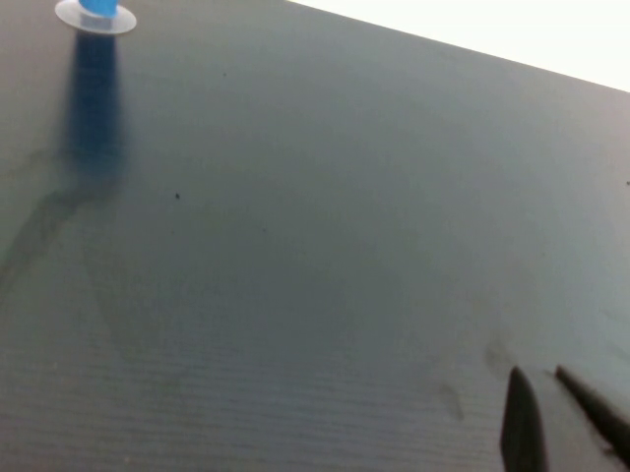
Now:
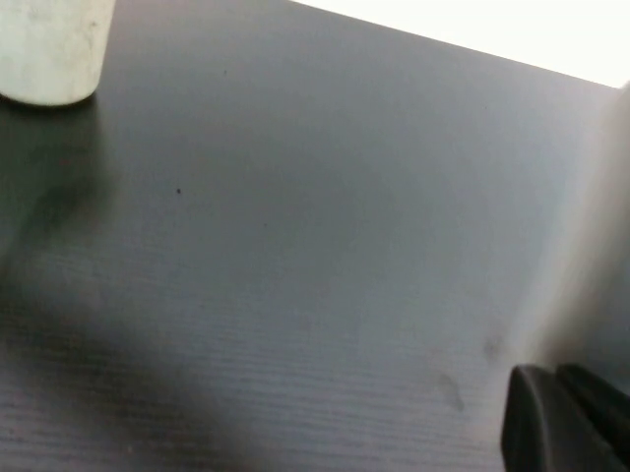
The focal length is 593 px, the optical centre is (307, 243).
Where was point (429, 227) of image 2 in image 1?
[429, 233]
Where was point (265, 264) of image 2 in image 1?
[264, 270]
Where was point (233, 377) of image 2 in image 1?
[232, 386]
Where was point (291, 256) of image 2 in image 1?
[291, 262]
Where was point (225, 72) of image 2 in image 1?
[225, 74]
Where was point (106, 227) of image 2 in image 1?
[104, 233]
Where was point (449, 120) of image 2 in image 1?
[449, 123]
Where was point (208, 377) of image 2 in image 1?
[206, 386]
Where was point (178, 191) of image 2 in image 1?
[177, 196]
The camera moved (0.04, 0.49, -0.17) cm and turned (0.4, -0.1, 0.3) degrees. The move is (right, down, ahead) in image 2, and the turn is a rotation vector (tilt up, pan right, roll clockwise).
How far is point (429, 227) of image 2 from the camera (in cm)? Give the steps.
In image 1: (429, 233)
Lens distortion: small
With the camera's turn undone = (429, 233) rotated by (-0.4, 0.1, -0.3) degrees = (430, 236)
Disparity in y = 236 - 227 = 9 px, too small to triangulate
Depth ~ 34.2 cm
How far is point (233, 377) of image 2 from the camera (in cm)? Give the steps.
In image 1: (232, 386)
Lens distortion: small
With the camera's turn undone = (232, 386) rotated by (-0.4, 0.1, -0.3) degrees = (234, 391)
Disparity in y = 391 - 377 = 14 px
Pixels from centre = 391 - 243 = 148 px
Depth = (focal length * move down - pixels from centre * move ahead) / disparity = (593 * 0.49 - 148 * (-0.17)) / 14 = (290.57 - (-25.16)) / 14 = 315.73 / 14 = 22.6 cm
